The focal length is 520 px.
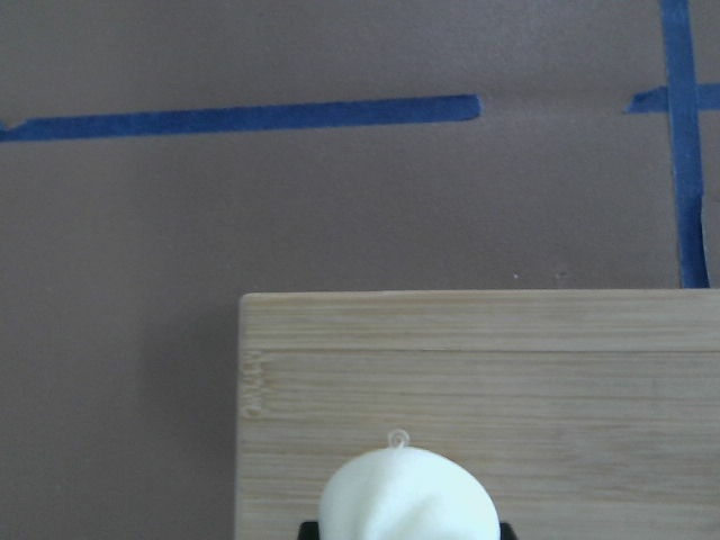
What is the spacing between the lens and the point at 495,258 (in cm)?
19.0

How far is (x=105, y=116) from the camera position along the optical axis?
21.3 cm

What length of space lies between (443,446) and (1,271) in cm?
18.7

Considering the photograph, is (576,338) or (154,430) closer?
(576,338)

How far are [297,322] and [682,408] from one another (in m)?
0.125

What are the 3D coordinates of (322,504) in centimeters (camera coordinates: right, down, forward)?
(-1.1, 6.6, 14.6)

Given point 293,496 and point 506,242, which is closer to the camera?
point 293,496

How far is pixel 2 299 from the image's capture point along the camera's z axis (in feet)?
0.688

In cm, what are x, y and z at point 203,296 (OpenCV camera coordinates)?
(-6.1, 1.1, 20.1)

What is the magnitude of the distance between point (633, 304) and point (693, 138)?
7.0 cm

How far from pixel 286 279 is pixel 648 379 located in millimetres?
127

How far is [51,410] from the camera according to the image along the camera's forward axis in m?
0.202

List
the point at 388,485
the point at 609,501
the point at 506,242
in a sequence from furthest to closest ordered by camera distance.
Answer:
1. the point at 506,242
2. the point at 609,501
3. the point at 388,485

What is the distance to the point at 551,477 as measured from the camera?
16.2cm

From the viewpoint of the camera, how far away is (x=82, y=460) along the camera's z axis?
0.199 m

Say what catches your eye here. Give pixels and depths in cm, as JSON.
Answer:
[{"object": "bun", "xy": [411, 494], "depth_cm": 13.6}]

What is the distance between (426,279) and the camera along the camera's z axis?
0.192 metres

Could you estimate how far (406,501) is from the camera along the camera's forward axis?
135 mm
